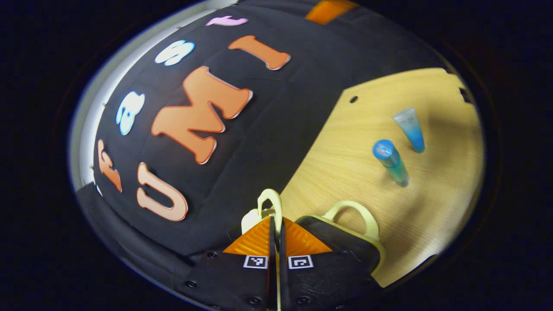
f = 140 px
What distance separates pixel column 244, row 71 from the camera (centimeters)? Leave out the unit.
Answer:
54.3
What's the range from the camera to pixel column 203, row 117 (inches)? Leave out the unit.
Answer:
20.3
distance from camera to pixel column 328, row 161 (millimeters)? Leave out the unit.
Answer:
562
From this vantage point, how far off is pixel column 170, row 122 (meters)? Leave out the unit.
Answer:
0.462
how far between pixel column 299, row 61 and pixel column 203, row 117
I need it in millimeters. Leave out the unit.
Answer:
625
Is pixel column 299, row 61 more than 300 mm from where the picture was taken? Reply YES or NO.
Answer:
YES
